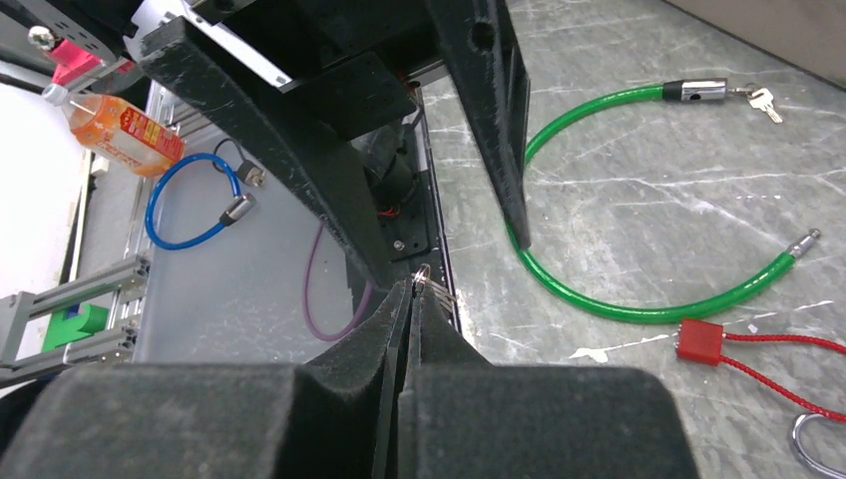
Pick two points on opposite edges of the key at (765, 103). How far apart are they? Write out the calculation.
True span ~ 4.0 cm
Opposite edges: (753, 91), (782, 120)
Span in pixels = sqrt((782 - 753)**2 + (120 - 91)**2) = 41 px
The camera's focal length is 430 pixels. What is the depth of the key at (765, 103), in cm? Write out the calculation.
Depth = focal length * true span / span in pixels = 430 * 4.0 / 41 = 42.0 cm
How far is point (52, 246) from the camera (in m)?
2.266
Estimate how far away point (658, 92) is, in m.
0.475
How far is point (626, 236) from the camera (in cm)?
43.6
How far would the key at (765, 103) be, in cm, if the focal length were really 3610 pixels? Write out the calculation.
Depth = focal length * true span / span in pixels = 3610 * 4.0 / 41 = 352.2 cm
